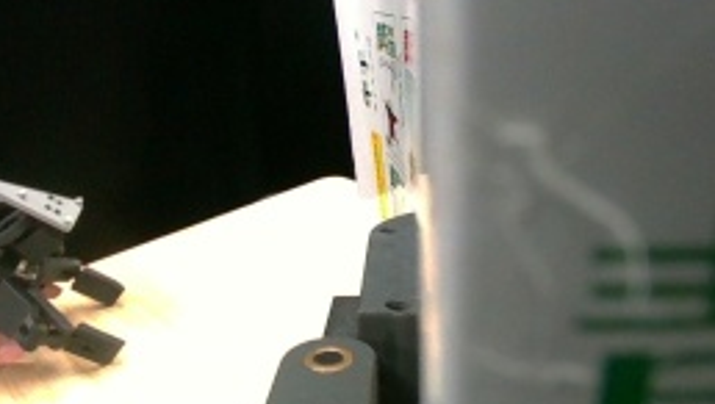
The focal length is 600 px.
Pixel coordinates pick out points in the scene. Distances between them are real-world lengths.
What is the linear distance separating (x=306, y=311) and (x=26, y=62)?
1.126m

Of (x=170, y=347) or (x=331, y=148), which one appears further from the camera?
(x=331, y=148)

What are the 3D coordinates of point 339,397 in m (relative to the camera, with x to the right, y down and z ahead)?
(-0.002, 0.025, 0.076)

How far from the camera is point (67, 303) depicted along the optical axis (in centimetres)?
59.4

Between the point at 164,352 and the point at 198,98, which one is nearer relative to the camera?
the point at 164,352

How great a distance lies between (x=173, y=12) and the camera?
1.552 meters

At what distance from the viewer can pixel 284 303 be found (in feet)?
1.840

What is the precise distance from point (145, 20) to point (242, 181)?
53.1 cm

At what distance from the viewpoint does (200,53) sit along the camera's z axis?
5.371 feet

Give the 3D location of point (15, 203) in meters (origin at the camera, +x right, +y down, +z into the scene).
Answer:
(-0.246, 0.002, 0.462)

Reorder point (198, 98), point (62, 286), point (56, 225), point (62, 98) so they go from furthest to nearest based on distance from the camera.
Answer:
point (198, 98) > point (62, 98) > point (62, 286) > point (56, 225)

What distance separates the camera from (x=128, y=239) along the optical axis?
1662 mm

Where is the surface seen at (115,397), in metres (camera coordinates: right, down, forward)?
(-0.179, 0.146, 0.462)

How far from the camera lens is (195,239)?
70.1 cm

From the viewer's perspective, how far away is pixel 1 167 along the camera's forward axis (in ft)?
4.584

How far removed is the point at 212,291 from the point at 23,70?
103.2 centimetres

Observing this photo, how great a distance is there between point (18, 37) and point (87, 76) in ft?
0.516

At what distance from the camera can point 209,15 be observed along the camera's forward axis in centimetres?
161.7

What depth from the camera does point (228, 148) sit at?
70.19 inches

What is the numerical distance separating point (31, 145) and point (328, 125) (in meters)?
0.790

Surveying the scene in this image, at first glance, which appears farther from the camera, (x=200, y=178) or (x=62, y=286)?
(x=200, y=178)

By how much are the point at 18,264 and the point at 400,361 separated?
47.2 cm

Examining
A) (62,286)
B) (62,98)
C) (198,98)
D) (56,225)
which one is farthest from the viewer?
(198,98)
